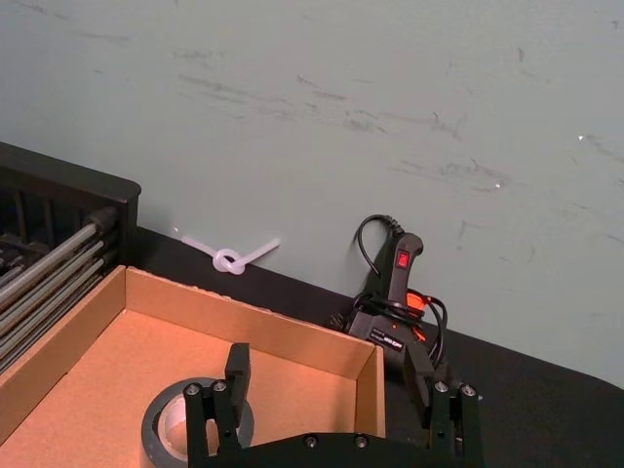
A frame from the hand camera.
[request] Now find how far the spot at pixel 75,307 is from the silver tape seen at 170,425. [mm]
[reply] Approximately 93 millimetres
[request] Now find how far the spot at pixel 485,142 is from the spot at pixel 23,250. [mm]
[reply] Approximately 364 millimetres
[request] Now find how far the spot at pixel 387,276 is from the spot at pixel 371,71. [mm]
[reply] Approximately 157 millimetres
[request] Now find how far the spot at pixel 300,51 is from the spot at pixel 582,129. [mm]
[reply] Approximately 211 millimetres
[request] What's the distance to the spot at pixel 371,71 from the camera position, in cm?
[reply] Approximately 28.0 centimetres
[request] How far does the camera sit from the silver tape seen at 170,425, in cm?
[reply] Approximately 22.0 centimetres
